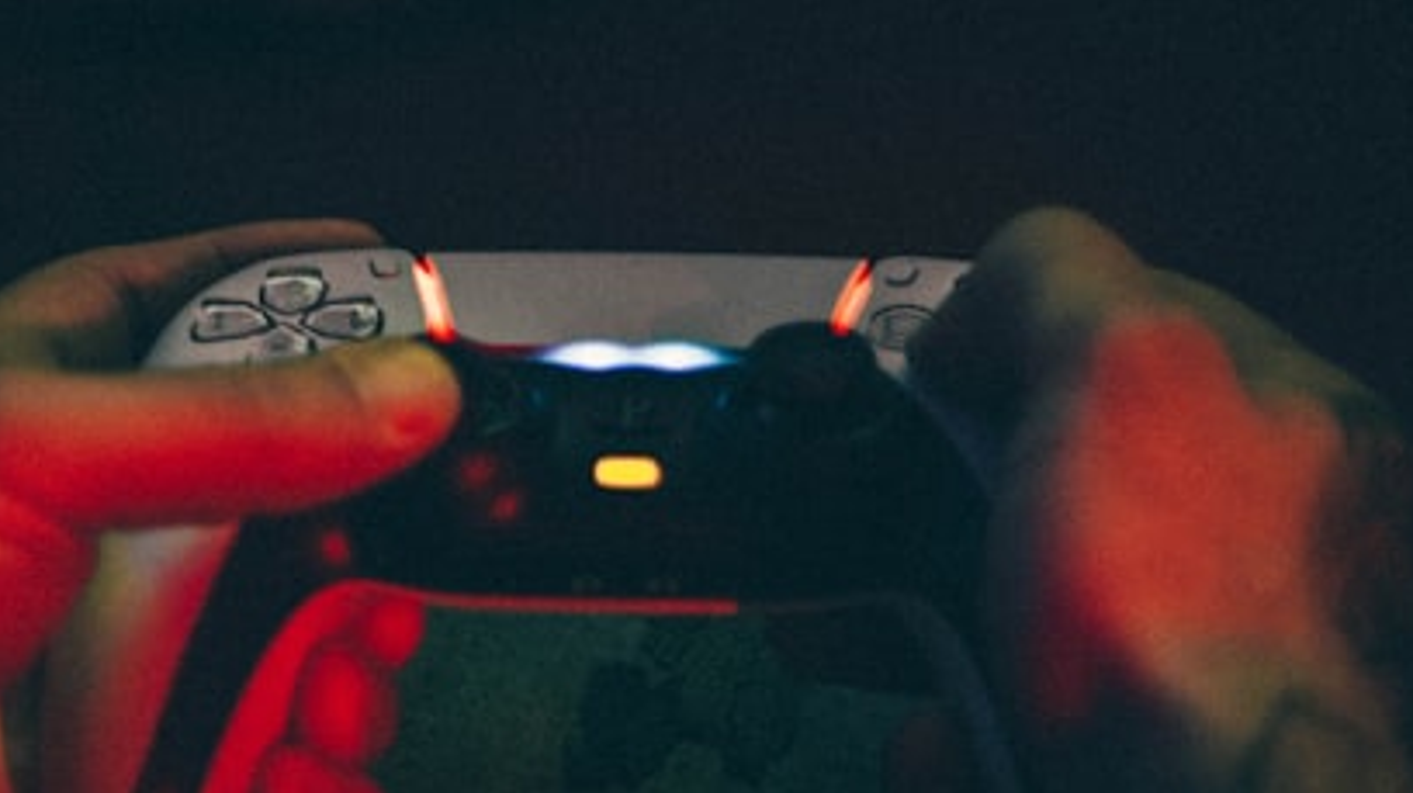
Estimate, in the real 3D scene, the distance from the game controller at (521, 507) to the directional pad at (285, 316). 0.056m
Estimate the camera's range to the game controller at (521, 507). 0.303m
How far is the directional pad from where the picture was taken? 0.332m
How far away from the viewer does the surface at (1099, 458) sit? 0.280m
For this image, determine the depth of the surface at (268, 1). 0.416m
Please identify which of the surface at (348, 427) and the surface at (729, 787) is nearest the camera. The surface at (348, 427)
